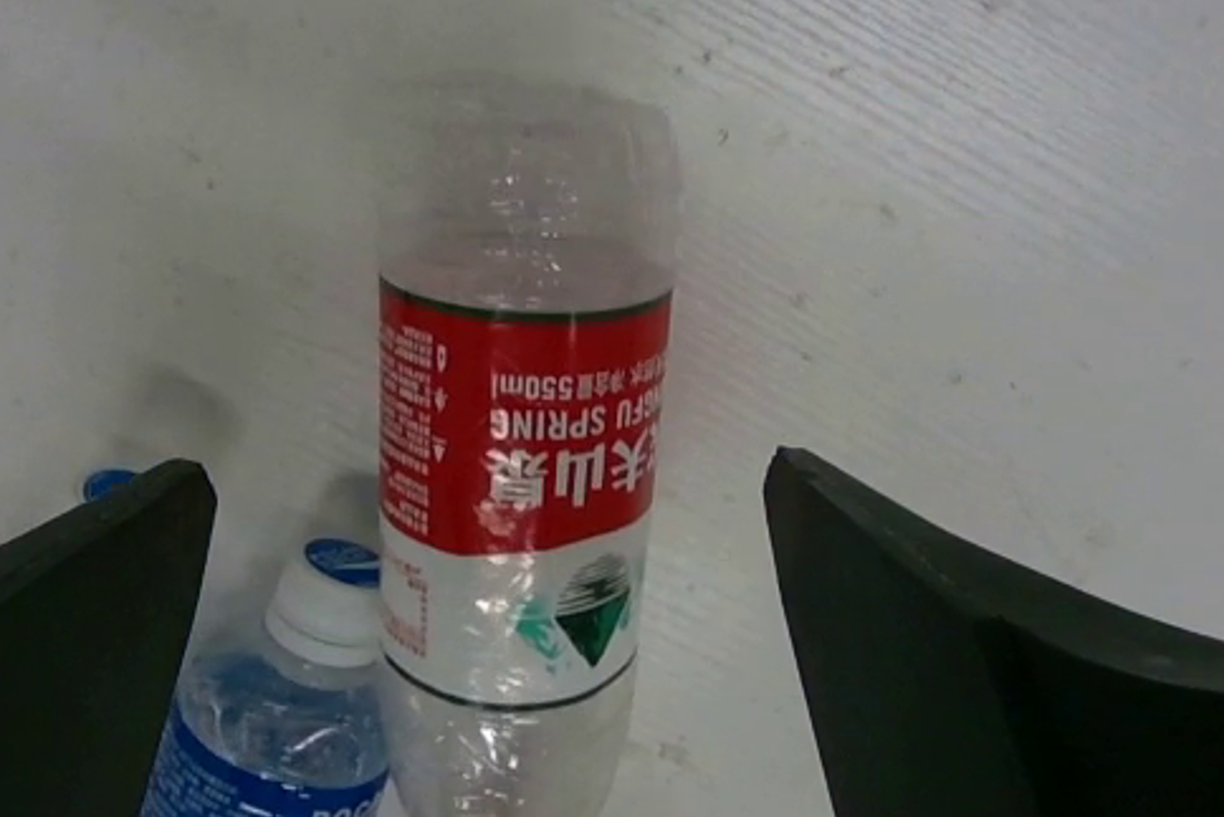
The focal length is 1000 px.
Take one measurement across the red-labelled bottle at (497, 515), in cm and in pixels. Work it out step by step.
Physical span: about 5.8 cm
Endpoints: (383, 508), (648, 525)
Span in the image = sqrt((648 - 383)^2 + (525 - 508)^2) = 266 px
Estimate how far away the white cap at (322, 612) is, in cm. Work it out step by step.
Physical span: about 3.1 cm
Endpoints: (322, 540), (322, 663)
Span in the image = 663 - 540 = 123 px
Distance from the camera = focal length * physical span / span in the image = 1000 * 3.1 / 123 = 25.2 cm
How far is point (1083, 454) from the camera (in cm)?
25.5
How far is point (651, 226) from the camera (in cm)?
24.5
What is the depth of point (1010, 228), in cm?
23.8
